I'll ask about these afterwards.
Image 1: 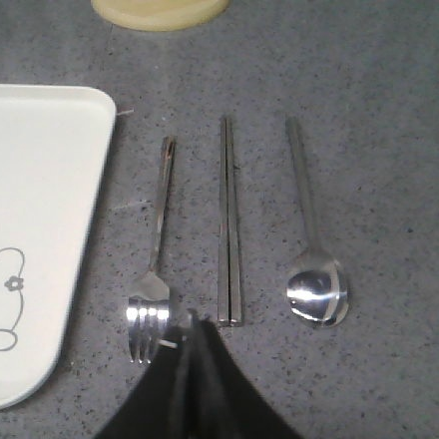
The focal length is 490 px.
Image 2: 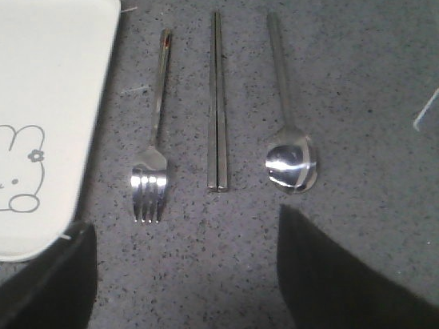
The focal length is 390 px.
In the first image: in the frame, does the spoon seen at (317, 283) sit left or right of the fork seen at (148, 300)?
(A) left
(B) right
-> (B) right
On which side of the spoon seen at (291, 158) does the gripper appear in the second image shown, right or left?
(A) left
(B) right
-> (A) left
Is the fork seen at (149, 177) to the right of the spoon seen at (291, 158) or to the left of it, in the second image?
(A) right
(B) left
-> (B) left
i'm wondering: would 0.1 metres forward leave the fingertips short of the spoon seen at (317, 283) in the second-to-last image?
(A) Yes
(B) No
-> (A) Yes
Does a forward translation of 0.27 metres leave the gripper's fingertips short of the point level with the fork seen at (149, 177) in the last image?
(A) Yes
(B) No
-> (B) No
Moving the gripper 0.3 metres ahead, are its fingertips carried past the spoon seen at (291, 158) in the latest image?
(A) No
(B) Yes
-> (B) Yes
